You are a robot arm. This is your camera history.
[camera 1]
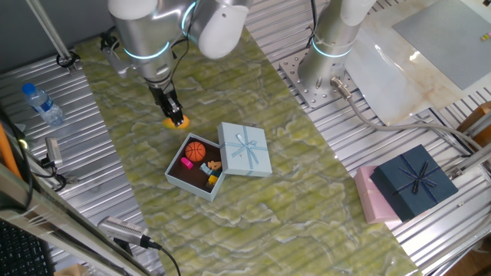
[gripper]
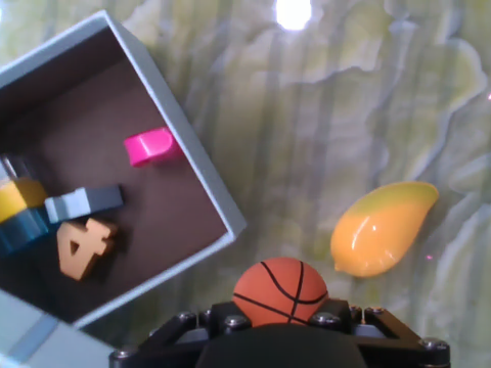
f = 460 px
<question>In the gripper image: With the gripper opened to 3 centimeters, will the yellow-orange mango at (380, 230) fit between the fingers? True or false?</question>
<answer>false</answer>
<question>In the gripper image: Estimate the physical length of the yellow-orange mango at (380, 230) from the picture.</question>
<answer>Estimated 7 centimeters.</answer>
